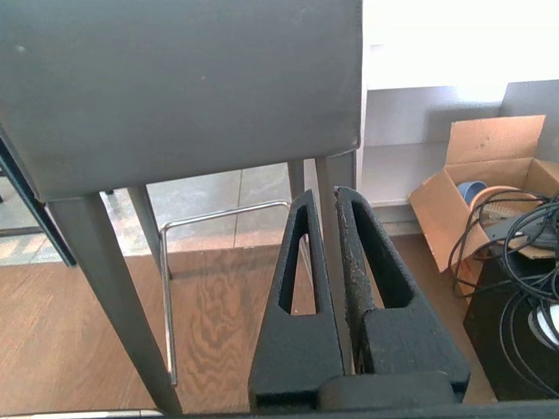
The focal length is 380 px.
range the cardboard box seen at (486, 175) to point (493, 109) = 36 centimetres.
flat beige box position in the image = Not in view.
